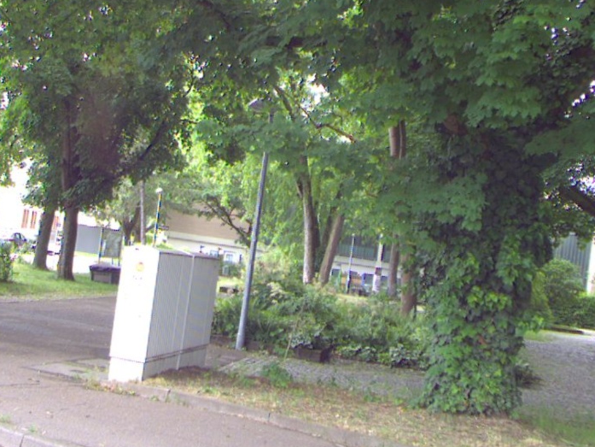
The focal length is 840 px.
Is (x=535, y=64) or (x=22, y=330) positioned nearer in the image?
(x=535, y=64)

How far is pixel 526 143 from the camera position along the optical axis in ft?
28.2

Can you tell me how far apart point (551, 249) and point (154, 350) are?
167 inches

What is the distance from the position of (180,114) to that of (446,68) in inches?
658

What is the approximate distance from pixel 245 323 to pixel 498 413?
641 cm

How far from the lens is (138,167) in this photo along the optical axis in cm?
2588

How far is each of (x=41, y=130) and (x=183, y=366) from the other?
51.0ft

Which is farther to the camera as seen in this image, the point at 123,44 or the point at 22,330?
the point at 123,44

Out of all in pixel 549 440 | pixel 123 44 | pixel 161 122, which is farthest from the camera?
pixel 161 122

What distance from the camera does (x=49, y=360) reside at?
962cm

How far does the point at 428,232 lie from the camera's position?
8.97m

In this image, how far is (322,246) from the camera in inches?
1713

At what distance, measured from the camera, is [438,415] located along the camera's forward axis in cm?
864

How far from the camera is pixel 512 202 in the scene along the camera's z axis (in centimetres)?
866

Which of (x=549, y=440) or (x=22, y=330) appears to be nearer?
(x=549, y=440)

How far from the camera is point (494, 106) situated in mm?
6655

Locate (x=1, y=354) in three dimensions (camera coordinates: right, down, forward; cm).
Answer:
(-343, 146, 940)

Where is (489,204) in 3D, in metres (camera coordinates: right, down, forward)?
(1.65, -0.15, 7.63)

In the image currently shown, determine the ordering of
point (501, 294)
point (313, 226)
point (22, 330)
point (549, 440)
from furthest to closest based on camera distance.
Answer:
point (313, 226) > point (22, 330) > point (501, 294) > point (549, 440)

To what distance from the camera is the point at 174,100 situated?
28.8 metres

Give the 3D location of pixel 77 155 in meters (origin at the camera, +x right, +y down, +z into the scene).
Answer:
(-7.13, -2.10, 26.62)

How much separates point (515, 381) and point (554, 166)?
6.91 feet

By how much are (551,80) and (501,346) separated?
8.47 ft
